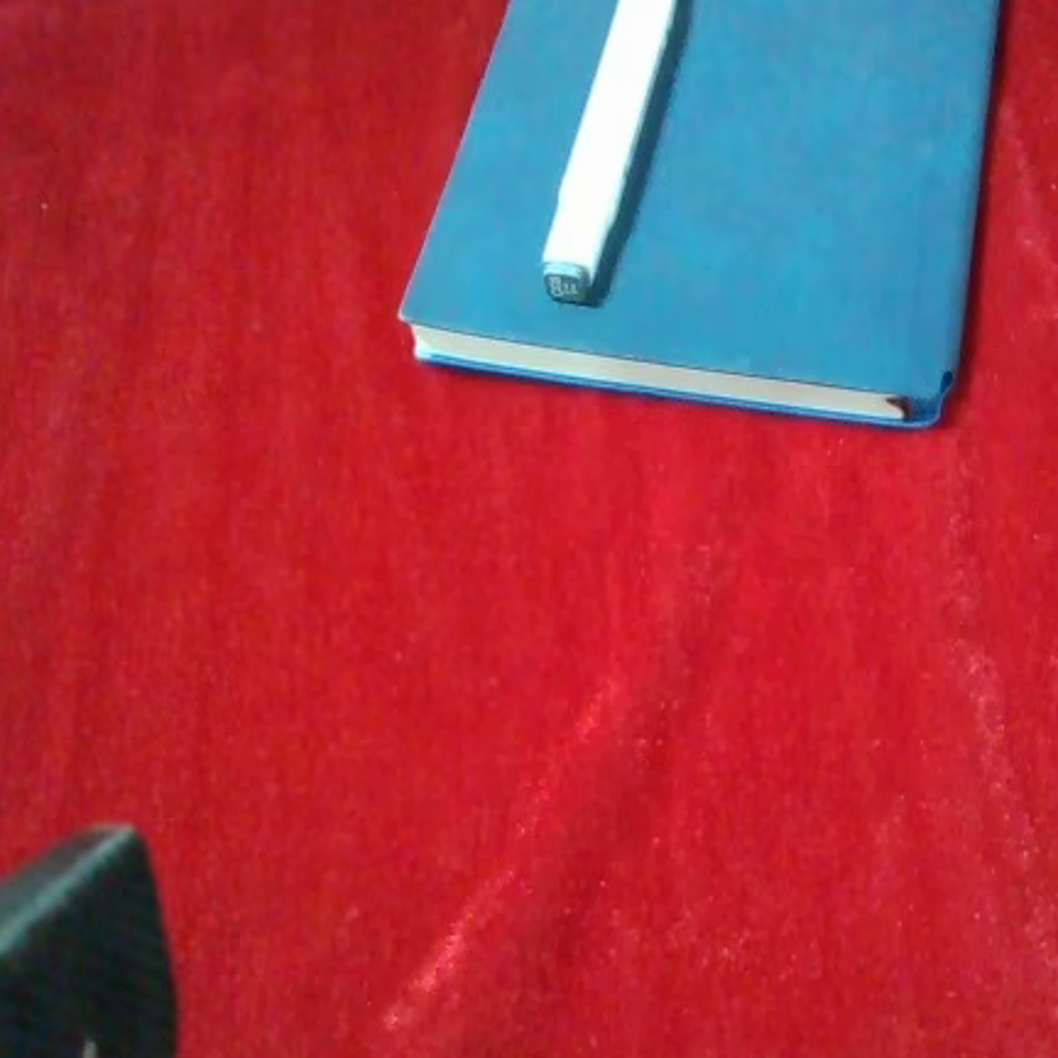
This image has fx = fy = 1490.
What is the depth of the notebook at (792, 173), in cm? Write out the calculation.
Real size ≈ 15.6 cm
Edge pixels: (463, 135), (974, 194)
Size in pixels = √((974 − 463)² + (194 − 135)²) = 514 px
Distance = focal length × real size ÷ size in pixels = 1490 × 15.6 ÷ 514 = 45.2 cm
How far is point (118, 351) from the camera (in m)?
0.440
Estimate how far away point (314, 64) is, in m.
0.500
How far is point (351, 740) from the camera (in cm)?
37.5
